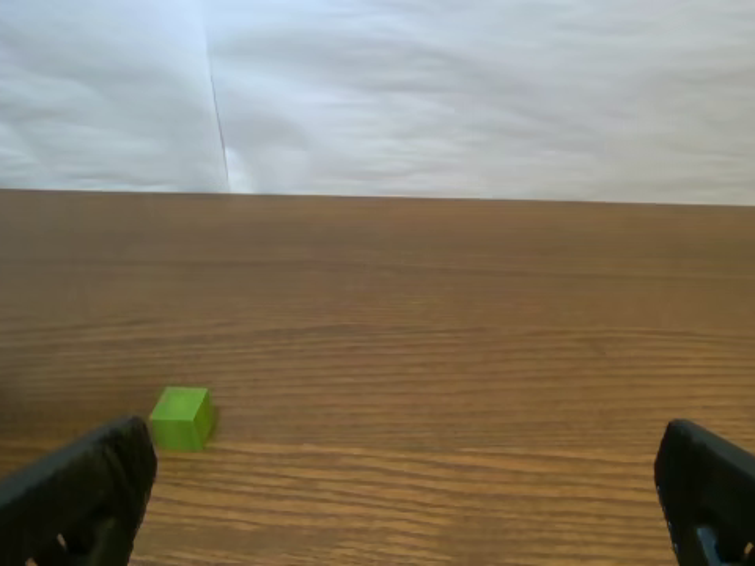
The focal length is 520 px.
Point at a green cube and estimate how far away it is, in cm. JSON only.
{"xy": [181, 420], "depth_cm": 30.2}
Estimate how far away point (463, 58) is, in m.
0.556
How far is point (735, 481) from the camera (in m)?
0.077
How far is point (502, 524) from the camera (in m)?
0.274
